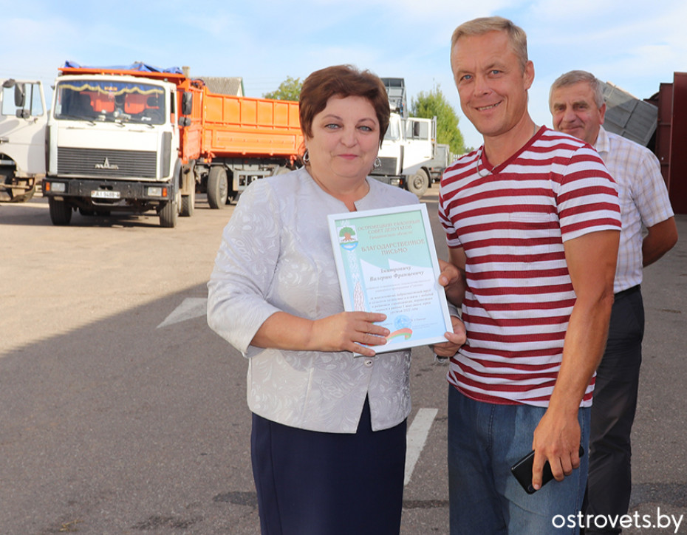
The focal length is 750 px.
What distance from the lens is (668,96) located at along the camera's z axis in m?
23.1

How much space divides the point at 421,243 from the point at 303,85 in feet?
1.89

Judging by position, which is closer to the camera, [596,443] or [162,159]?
[596,443]

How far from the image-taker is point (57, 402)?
5.20 meters

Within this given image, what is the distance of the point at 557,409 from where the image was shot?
1.97 meters

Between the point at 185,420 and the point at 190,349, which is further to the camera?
the point at 190,349

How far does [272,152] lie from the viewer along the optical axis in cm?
2333

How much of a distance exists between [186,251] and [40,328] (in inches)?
215

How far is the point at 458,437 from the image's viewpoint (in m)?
2.36

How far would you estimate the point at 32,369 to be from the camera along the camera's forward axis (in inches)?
236

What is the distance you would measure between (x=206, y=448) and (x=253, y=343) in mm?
2564

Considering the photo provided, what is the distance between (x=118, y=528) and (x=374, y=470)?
1.80m

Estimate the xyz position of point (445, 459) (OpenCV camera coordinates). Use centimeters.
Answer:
(57, 108, 423)

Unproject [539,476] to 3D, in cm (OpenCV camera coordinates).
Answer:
(52, 56, 201)

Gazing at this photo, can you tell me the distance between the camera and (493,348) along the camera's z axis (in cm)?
217

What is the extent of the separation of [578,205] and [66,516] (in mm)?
2833

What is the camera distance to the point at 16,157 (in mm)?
19531

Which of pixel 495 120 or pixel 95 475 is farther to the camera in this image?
pixel 95 475

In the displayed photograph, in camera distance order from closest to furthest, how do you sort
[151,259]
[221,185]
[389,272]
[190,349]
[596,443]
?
[389,272], [596,443], [190,349], [151,259], [221,185]

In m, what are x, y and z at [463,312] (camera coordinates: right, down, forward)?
(0.37, 0.14, 2.32)

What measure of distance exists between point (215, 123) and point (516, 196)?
19.8 metres

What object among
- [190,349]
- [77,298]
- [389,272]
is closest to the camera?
[389,272]

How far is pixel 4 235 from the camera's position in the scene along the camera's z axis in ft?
47.2
